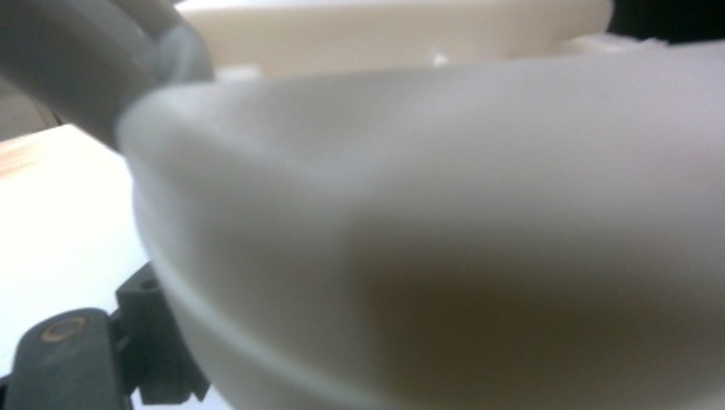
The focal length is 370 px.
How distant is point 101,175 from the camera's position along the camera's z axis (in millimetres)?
216

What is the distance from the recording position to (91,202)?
197mm

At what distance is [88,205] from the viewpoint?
0.640 feet

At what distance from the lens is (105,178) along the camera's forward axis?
0.21 meters

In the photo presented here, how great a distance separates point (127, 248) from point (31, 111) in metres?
1.27

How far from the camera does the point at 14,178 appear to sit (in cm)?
21.1

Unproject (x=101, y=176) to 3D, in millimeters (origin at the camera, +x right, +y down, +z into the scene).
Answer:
(-153, -17, 215)

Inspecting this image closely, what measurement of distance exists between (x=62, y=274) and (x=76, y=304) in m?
0.02

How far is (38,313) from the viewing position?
5.73 inches

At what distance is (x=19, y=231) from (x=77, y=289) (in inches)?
2.27

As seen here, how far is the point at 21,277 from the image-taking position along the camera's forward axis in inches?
6.20

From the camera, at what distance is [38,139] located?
0.28 meters

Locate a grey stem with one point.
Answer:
(111,58)

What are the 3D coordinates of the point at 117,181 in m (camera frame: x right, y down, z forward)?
(-0.141, -0.013, 0.212)
